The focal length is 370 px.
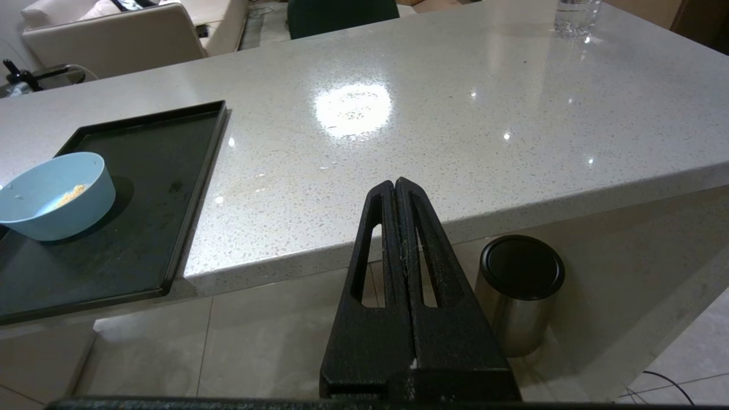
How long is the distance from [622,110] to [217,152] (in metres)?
0.54

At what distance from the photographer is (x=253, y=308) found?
4.479ft

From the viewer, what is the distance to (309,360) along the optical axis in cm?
119.0

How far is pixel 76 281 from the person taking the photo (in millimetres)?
363

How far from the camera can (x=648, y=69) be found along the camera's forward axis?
1.699ft

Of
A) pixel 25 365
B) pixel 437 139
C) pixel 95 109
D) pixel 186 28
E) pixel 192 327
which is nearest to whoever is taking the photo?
pixel 437 139

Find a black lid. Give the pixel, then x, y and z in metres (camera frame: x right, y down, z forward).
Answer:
[520, 291], at (0.392, 0.209, 0.907)

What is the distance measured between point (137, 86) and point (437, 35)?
1.971ft

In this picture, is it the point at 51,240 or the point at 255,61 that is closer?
the point at 51,240

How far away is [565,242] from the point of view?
985mm

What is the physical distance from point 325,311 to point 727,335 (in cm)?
122.8

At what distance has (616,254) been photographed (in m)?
0.78

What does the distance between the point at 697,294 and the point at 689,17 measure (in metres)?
2.21

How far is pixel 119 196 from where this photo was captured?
1.499 ft

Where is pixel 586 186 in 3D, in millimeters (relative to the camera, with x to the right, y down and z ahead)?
(231, -21, 375)

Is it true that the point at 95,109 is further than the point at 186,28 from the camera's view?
No

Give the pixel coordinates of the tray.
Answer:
(142, 188)

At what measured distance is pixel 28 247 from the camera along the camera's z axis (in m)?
0.41

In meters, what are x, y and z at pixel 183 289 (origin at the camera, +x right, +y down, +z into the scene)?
(-0.179, 0.082, 0.365)
